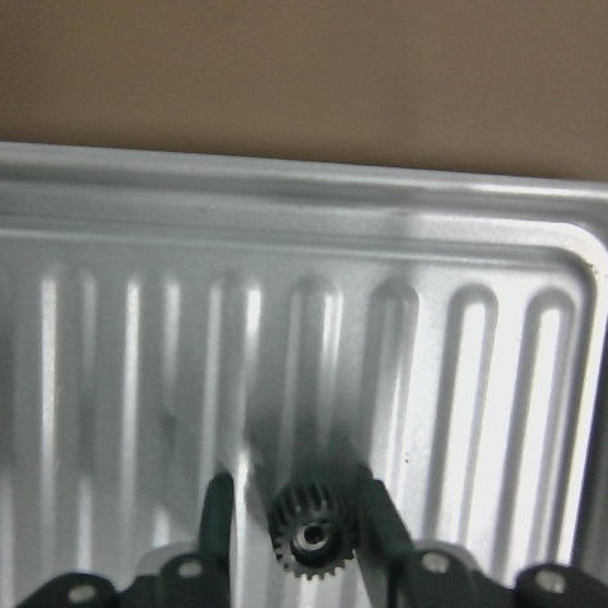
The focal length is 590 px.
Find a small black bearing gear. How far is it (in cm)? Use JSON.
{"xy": [312, 522], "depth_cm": 14.3}
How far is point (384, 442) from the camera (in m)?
0.15
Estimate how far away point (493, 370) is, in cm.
15.1
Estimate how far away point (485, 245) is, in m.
0.15
